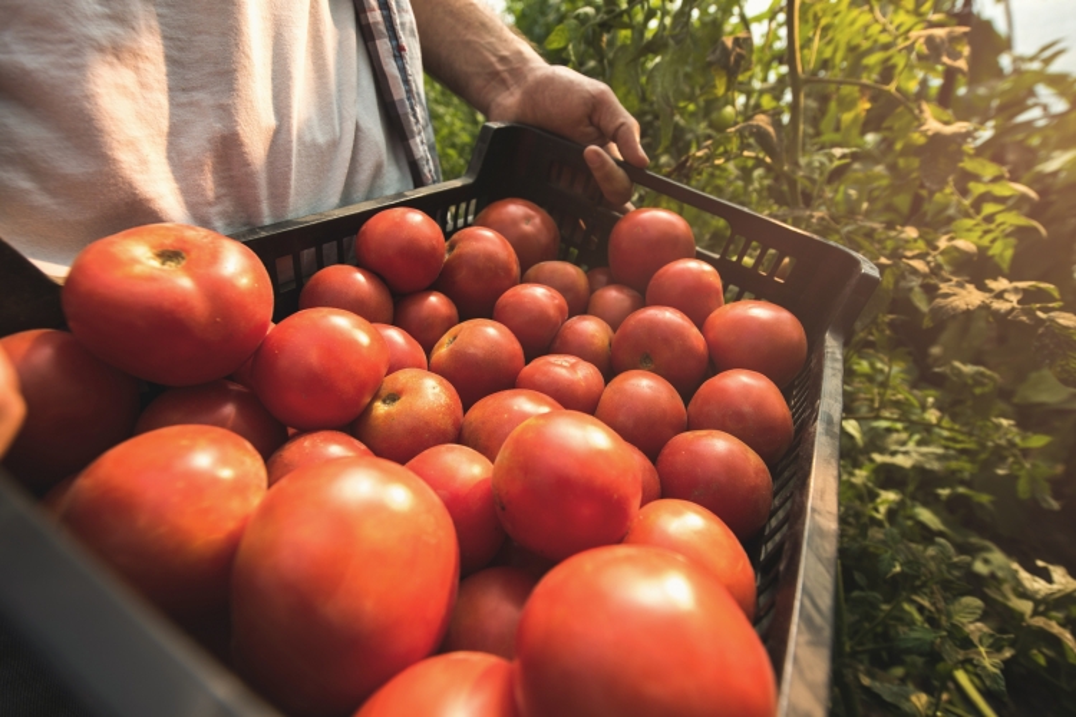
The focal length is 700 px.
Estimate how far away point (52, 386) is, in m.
0.269
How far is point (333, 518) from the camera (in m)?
0.219
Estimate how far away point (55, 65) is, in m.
0.317
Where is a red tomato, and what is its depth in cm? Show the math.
Position in the image: (170, 303)
Edges: (62, 293), (271, 311)
Apparent size = sqrt((271 - 62)^2 + (311 - 293)^2) = 210 px
Actual size ≈ 8.5 cm
Depth = focal length * actual size / apparent size = 700 * 8.5 / 210 = 28.3 cm
